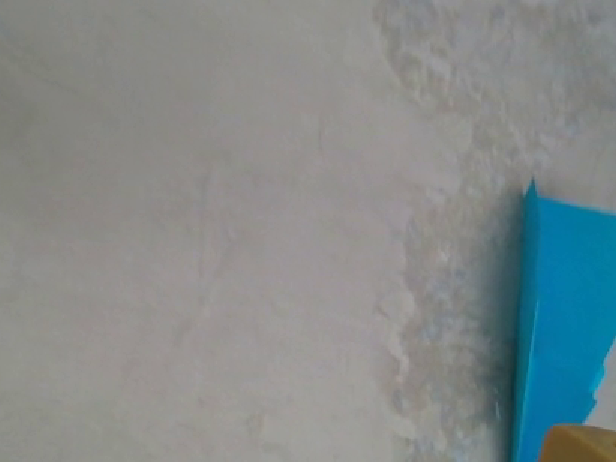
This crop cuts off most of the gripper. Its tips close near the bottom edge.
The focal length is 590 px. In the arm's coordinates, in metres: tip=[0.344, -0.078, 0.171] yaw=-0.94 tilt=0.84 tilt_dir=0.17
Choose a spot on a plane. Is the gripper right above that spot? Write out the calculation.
Plane: at (579, 321)
Going straight down, the gripper lands at: (60, 425)
Gap right in the picture ≈ 0.275 m
Gap up in the picture ≈ 0.054 m
Picture right, in the arm's axes = (cos(yaw), sin(yaw)) = (cos(-0.94), sin(-0.94)) = (0.590, -0.808)
Picture up, in the arm's axes = (-sin(yaw), cos(yaw)) = (0.808, 0.590)
Move = gap right * picture right + gap up * picture up = 0.275 * (0.590, -0.808) + 0.054 * (0.808, 0.590) = (0.206, -0.190) m
Target = tip + move = (0.344, -0.078) + (0.206, -0.190) = (0.550, -0.268) m
Length of the move = sqrt(0.206^2 + (-0.190)^2) = 0.280 m
Lined up (within 0.02 m)? 0.280 >= 0.02, so no
